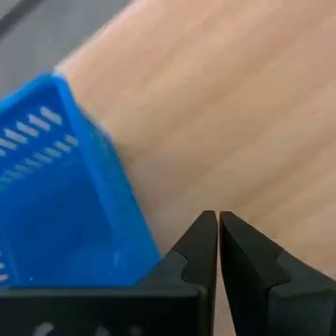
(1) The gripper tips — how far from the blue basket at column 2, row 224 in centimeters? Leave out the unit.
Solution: 16.1
